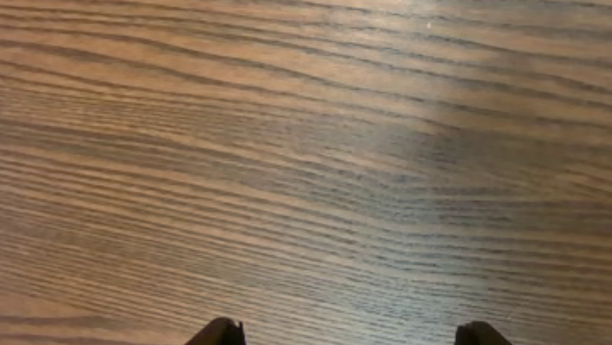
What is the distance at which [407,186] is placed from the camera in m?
0.205

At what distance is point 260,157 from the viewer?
21.9cm

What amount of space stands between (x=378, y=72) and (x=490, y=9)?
0.044m

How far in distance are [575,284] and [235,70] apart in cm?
14.9

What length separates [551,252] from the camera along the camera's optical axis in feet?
0.641

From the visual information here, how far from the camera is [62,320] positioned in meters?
0.278

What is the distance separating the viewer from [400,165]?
0.666ft

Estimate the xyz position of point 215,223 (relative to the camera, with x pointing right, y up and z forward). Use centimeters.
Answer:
(-3.7, -2.1, 23.5)

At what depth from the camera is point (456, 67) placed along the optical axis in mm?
186

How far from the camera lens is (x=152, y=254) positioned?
25.0 centimetres

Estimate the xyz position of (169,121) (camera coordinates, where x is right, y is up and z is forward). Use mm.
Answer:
(-55, 21, 227)

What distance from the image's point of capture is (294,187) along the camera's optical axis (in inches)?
8.62

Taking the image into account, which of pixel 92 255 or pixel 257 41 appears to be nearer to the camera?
pixel 257 41

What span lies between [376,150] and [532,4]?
0.074 meters

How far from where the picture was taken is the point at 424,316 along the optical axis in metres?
0.219

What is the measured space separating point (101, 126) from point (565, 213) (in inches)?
7.35

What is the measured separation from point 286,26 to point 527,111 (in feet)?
0.297

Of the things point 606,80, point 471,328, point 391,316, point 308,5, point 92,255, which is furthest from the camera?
point 92,255

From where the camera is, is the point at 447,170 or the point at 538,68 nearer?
the point at 538,68

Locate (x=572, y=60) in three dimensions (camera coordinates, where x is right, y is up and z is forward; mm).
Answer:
(88, 37, 174)

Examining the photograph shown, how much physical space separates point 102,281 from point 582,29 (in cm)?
22.6

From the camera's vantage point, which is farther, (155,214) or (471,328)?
(155,214)

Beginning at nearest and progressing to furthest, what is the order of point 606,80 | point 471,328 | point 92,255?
point 471,328
point 606,80
point 92,255
